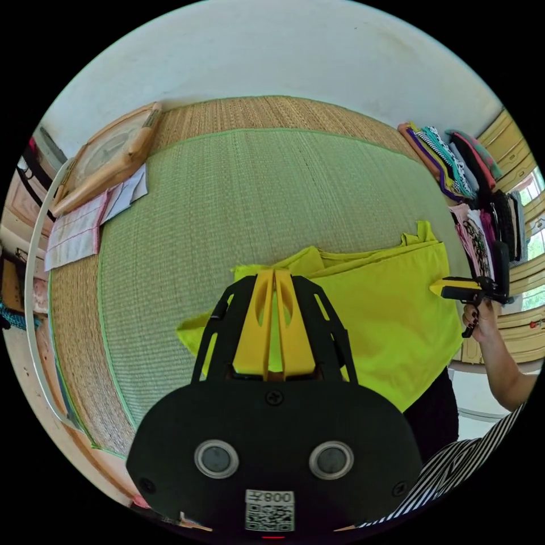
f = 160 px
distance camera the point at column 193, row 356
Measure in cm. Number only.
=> 21.1
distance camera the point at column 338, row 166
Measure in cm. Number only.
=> 32.1
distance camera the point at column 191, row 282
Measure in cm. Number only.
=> 23.0
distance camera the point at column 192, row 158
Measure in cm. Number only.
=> 27.3
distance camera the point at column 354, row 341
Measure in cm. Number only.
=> 24.0
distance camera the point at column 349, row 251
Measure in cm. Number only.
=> 27.5
